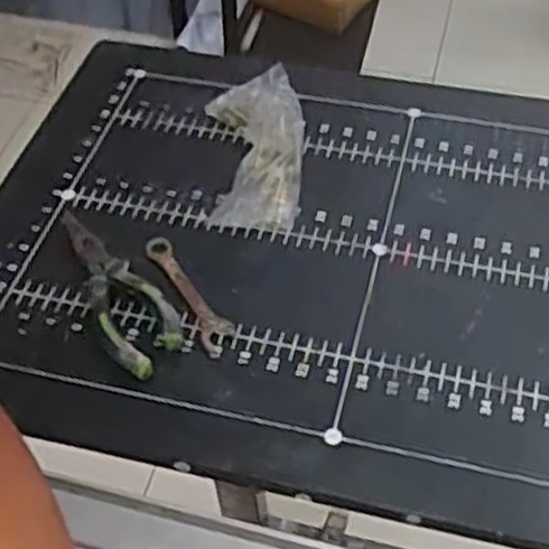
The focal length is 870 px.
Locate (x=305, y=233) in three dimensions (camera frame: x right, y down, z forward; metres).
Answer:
(0.024, -0.031, 0.666)

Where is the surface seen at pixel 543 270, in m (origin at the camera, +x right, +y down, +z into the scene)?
(0.196, -0.003, 0.634)

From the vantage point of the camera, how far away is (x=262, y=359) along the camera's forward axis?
1.941 feet

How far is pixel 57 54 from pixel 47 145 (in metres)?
1.940

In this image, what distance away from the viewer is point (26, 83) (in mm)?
2476

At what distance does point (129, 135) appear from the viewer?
761 millimetres

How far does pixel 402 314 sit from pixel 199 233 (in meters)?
0.170

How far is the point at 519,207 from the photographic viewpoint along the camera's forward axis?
67.9 cm

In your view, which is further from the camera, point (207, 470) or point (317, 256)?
point (317, 256)

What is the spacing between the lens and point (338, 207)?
0.686 meters

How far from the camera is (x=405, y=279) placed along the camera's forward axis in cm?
63.8

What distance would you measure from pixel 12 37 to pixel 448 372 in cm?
233.4

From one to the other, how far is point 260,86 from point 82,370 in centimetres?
30.3

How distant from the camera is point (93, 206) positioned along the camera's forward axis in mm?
701

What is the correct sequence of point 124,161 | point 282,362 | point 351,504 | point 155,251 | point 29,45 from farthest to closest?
point 29,45, point 124,161, point 155,251, point 282,362, point 351,504

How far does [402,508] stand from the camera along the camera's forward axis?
52.0cm

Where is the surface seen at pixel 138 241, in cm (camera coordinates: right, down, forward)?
(-10.4, -2.5, 66.6)

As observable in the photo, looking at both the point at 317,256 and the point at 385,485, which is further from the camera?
the point at 317,256

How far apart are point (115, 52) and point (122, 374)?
1.208 ft

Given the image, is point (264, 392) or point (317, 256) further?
point (317, 256)

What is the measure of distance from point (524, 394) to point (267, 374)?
0.169 metres

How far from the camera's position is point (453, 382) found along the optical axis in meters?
0.573

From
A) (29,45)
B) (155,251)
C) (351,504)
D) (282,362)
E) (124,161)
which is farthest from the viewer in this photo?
(29,45)
